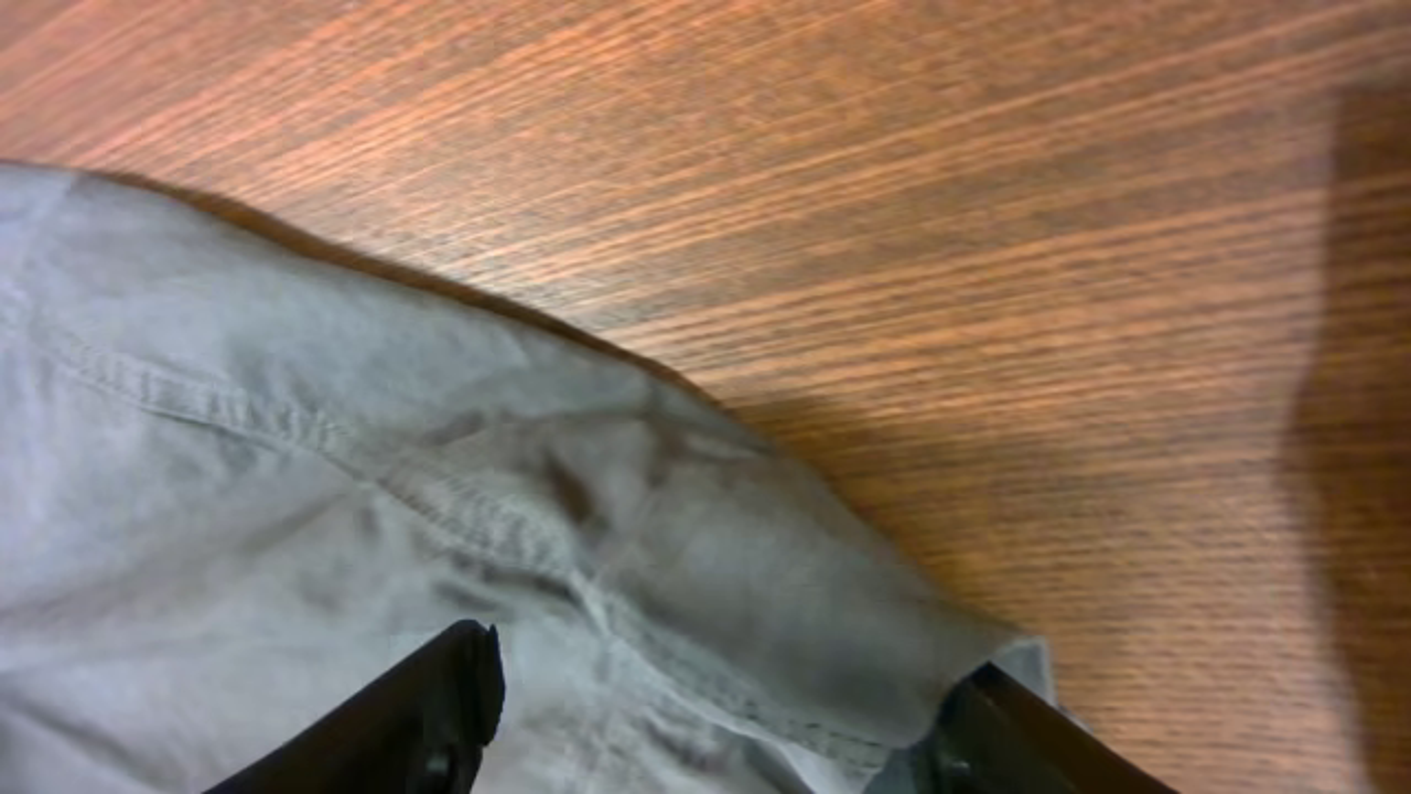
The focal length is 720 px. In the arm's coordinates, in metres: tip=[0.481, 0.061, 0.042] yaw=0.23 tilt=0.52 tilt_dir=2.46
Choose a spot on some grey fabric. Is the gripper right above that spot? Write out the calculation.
Grey fabric: at (325, 464)
Going straight down, the gripper lands at: (770, 580)
Gap right in the picture ≈ -0.117 m
Gap up in the picture ≈ 0.015 m
Picture right, in the arm's axes = (cos(yaw), sin(yaw)) = (cos(0.23), sin(0.23)) = (0.974, 0.228)
Picture up, in the arm's axes = (-sin(yaw), cos(yaw)) = (-0.228, 0.974)
Move = gap right × picture right + gap up × picture up = -0.117 × (0.974, 0.228) + 0.015 × (-0.228, 0.974) = (-0.117, -0.012) m
Goal = tip + move = (0.481, 0.061) + (-0.117, -0.012) = (0.364, 0.049) m
Length of the move = √((-0.117)² + (-0.012)²) = 0.118 m
Lined up (within 0.02 m)? 0.118 ≥ 0.02, so no
